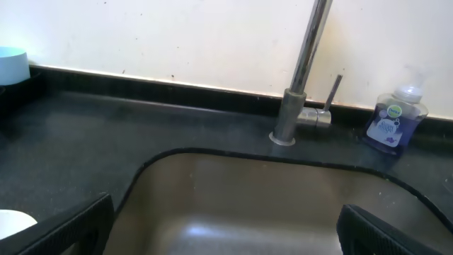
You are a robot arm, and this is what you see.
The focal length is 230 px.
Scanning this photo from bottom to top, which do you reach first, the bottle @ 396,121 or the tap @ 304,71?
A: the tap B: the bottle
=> B
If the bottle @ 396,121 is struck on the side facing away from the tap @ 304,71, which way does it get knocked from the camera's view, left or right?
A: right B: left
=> B
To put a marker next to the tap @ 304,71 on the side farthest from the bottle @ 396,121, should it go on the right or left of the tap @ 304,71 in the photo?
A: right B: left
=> B
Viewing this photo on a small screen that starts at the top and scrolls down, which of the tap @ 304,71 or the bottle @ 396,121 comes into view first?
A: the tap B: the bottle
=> A
